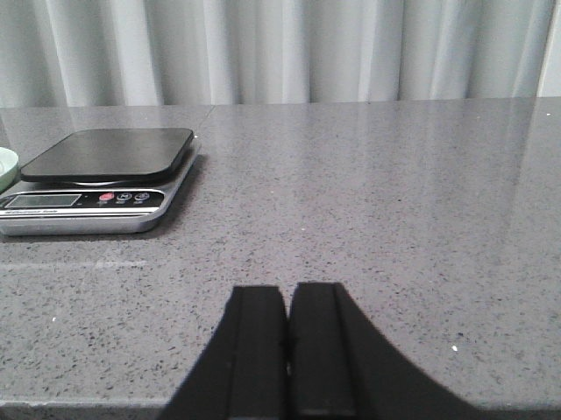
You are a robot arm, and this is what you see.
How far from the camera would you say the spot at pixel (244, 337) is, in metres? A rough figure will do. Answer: 0.09 m
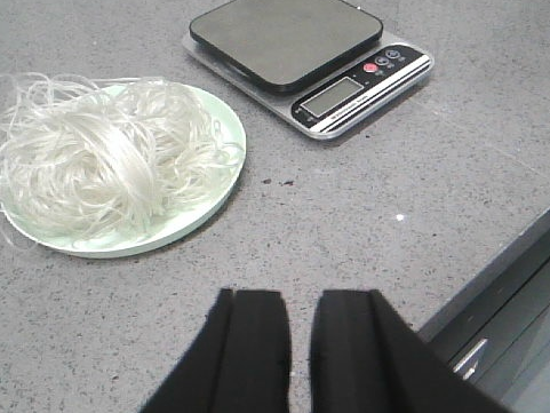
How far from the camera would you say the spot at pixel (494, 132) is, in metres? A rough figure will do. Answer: 0.44 m
